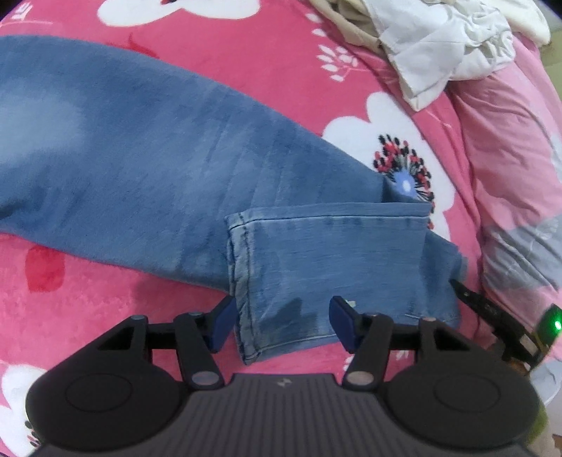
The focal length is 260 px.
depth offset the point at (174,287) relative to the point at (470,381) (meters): 0.14
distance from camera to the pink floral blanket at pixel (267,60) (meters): 0.22
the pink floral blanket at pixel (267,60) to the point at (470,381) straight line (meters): 0.29
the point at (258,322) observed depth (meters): 0.19
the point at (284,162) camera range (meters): 0.22
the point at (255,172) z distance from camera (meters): 0.21
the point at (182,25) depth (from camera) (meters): 0.19
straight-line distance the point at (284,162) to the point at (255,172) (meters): 0.03
